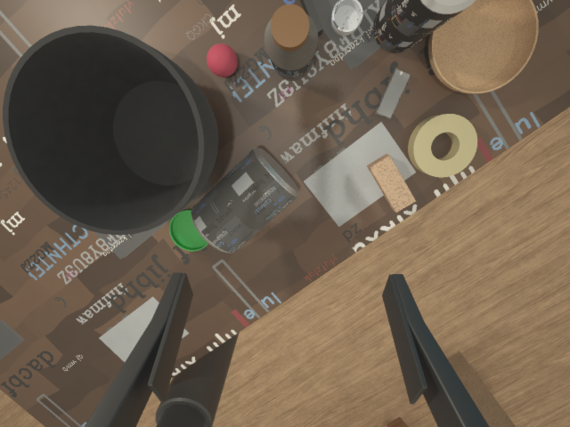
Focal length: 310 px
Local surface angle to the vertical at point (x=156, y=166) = 90°
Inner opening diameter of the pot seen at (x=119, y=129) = 16.3cm
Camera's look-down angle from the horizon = 74°
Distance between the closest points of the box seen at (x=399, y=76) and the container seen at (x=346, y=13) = 6.1cm
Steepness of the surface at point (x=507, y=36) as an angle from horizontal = 0°
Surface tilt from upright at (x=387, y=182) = 90°
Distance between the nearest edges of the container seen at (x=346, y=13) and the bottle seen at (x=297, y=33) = 2.9cm
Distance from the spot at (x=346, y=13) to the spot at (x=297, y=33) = 13.6cm
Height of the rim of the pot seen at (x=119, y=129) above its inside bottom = 12.2cm
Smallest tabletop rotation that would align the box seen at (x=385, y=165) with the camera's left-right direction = 57°
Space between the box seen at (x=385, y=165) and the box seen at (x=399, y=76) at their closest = 4.1cm
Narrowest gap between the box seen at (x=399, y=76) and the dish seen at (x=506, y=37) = 2.1cm
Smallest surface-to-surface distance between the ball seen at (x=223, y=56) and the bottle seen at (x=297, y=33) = 3.7cm
